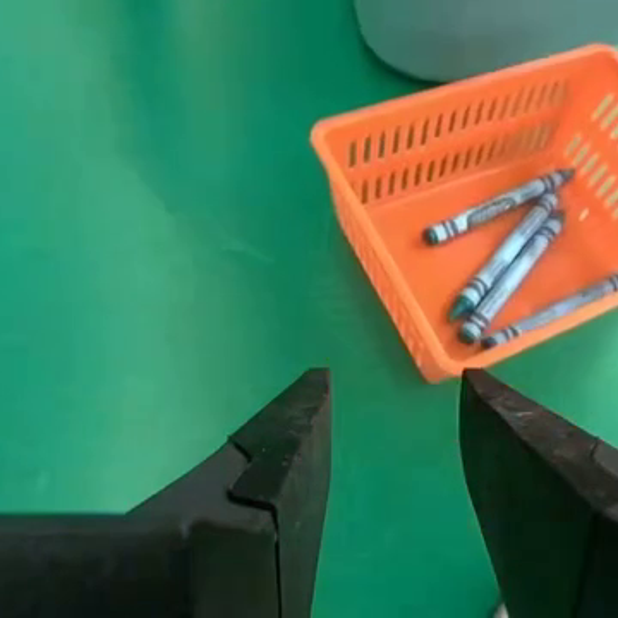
### After a 30 cm push forward along its pointing axis, is the end effector still shy of the orange tray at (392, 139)?
no

